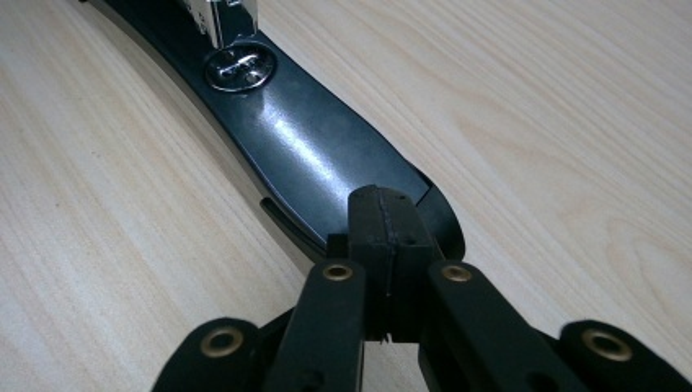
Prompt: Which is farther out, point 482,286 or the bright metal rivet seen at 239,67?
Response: the bright metal rivet seen at 239,67

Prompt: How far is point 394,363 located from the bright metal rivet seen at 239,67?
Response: roughly 4.6 inches

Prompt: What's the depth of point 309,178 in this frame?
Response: roughly 4.7 inches

